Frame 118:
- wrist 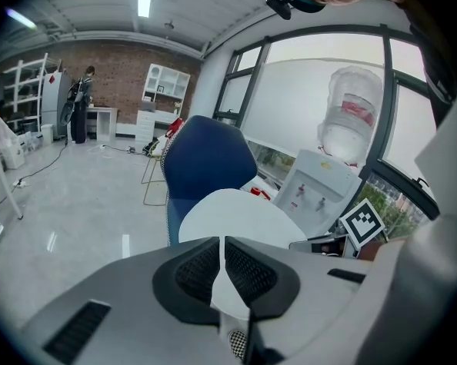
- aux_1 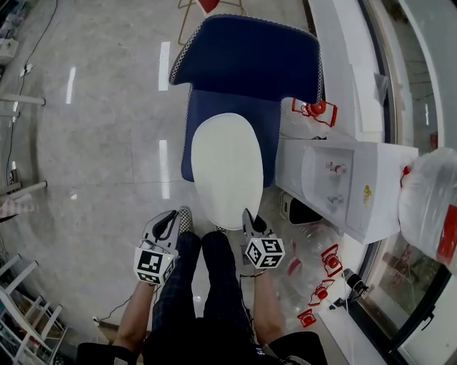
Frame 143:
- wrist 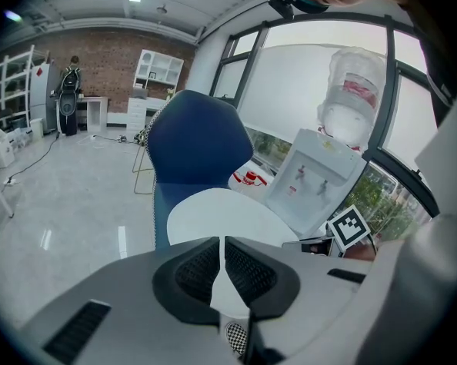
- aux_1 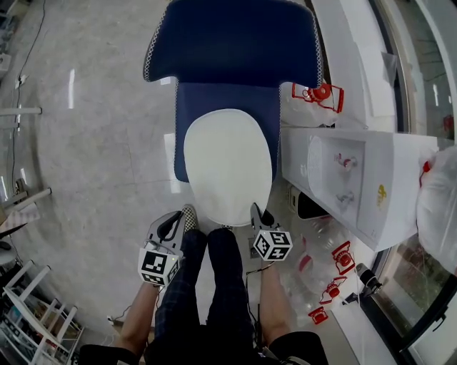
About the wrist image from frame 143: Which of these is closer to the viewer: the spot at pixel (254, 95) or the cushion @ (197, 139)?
the cushion @ (197, 139)
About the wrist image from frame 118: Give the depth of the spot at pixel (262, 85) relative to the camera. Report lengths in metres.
about 1.45 m
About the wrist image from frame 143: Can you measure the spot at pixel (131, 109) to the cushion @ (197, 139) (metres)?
about 2.72 m
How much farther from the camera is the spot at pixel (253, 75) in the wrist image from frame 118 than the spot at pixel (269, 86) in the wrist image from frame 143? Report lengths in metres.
0.22 m
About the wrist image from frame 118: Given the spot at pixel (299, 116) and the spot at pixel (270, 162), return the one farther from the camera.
the spot at pixel (270, 162)
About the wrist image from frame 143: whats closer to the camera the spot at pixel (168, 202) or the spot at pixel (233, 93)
the spot at pixel (168, 202)
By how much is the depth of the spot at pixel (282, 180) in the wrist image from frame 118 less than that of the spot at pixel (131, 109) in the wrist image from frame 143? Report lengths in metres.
0.33 m
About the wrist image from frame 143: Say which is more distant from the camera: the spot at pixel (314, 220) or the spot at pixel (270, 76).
the spot at pixel (270, 76)
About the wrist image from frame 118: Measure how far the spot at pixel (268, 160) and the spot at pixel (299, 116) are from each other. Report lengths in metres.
about 0.69 m
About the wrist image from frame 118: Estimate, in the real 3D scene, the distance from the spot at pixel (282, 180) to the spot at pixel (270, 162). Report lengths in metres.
about 0.30 m
